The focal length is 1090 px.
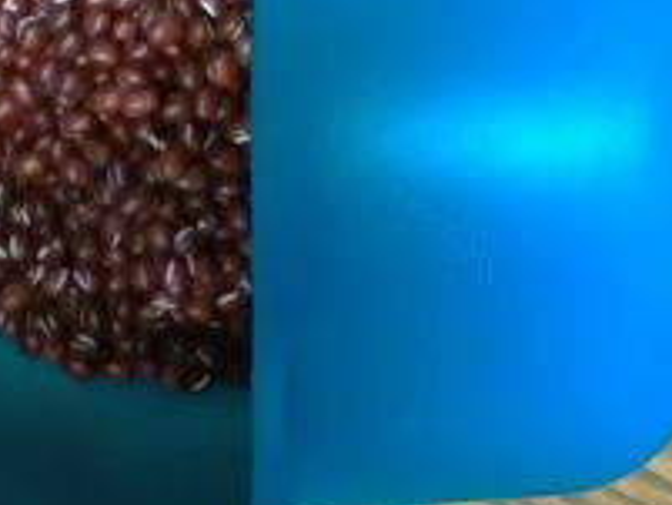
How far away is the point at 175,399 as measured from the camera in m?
0.22

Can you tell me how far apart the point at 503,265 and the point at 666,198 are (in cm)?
1.5

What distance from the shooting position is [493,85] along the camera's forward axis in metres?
0.09

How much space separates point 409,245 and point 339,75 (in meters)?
0.02

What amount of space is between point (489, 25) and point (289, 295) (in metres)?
0.03

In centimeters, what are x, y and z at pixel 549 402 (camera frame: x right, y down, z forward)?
(1.9, 1.3, 9.7)

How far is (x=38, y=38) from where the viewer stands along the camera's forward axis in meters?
0.22

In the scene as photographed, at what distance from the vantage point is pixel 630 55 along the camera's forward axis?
3.69 inches

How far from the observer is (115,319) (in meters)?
0.22

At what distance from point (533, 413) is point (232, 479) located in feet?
0.38

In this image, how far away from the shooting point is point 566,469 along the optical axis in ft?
0.33

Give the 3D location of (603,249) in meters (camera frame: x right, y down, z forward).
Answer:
(0.023, 0.000, 0.094)

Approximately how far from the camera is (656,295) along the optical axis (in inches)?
3.76

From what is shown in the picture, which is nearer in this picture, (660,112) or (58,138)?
(660,112)

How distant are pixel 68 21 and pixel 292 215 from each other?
141mm

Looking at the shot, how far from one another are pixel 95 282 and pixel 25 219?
0.02m

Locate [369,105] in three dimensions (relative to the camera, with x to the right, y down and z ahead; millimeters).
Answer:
(3, -12, 91)

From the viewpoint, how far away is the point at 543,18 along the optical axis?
93 millimetres

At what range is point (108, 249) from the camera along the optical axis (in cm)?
21.7
